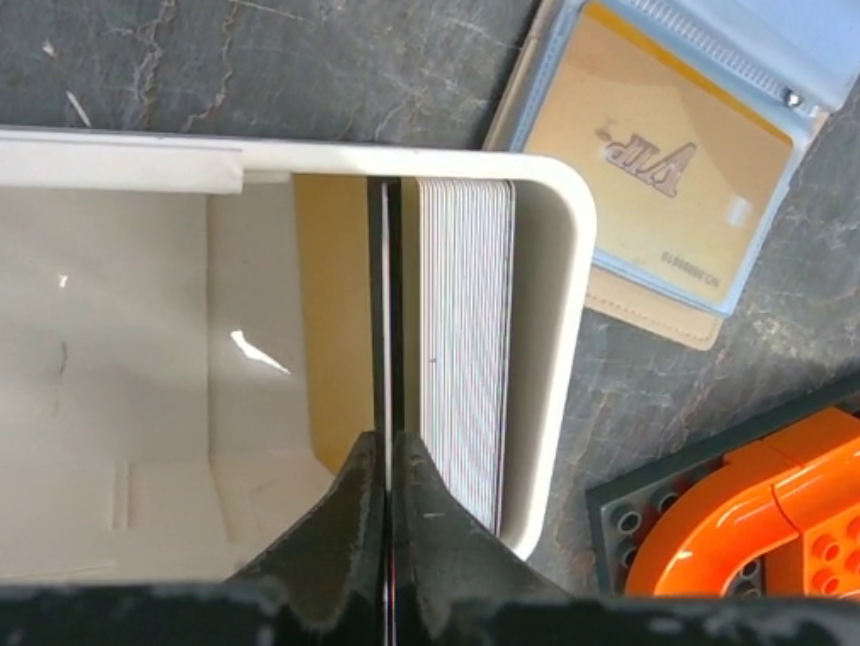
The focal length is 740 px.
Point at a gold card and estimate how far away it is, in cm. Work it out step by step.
Location: (680, 155)
Opposite edges: (605, 250), (697, 72)
Size in the image = √((697 − 605)² + (250 − 72)²) = 200 px
Physical size ≈ 5.3 cm
Distance = focal length × physical size / size in the image = 740 × 5.3 / 200 = 19.6 cm
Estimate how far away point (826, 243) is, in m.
0.246
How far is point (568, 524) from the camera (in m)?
0.257
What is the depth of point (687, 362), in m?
0.246
